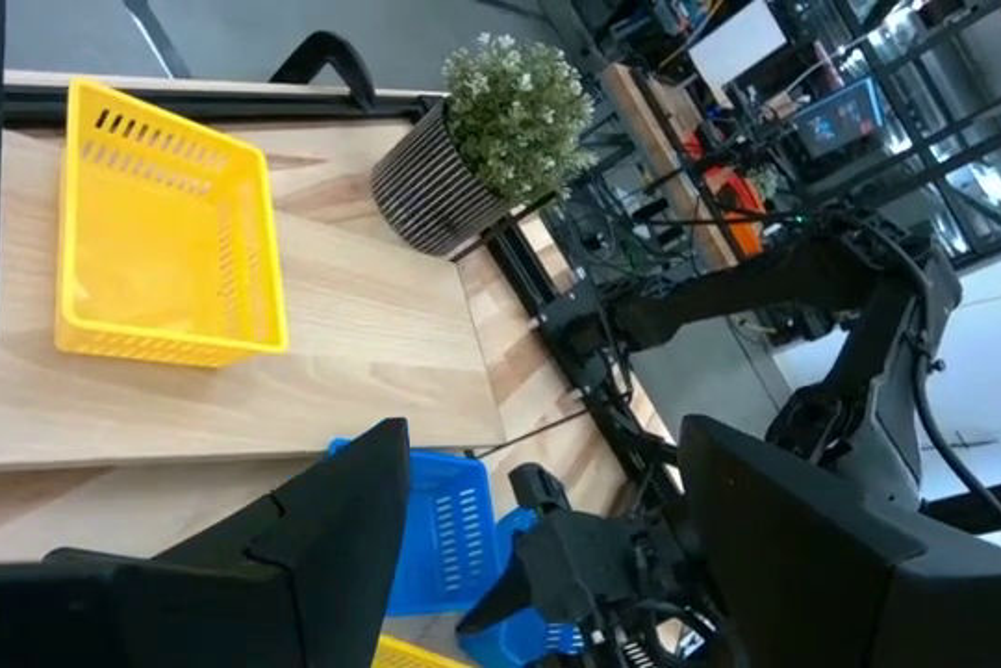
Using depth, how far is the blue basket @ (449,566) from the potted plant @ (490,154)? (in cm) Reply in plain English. The vector from the blue basket @ (449,566) to the potted plant @ (490,154) has a length of 37 centimetres.
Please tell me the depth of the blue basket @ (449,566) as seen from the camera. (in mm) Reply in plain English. The estimated depth of the blue basket @ (449,566) from the camera is 490 millimetres.
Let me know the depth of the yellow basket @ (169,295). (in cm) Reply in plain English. Looking through the camera, the yellow basket @ (169,295) is about 37 centimetres away.
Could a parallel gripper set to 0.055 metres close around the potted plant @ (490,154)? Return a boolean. false
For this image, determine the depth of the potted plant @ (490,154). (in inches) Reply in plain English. The camera sees the potted plant @ (490,154) at a depth of 22 inches.
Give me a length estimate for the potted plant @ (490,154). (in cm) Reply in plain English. The longest side of the potted plant @ (490,154) is approximately 23 centimetres.
